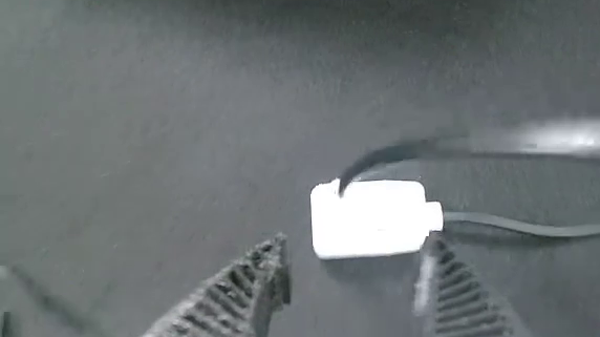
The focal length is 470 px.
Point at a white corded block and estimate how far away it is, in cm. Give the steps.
Location: (381, 217)
Edge pixels: (311, 220), (442, 214)
Apparent size = √((442 - 311)² + (220 - 214)²) = 131 px
True size ≈ 5.7 cm
Distance from the camera = focal length × true size / apparent size = 470 × 5.7 / 131 = 20.5 cm
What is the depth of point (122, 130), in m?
0.240
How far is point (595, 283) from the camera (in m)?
0.209
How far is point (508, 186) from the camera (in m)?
0.226
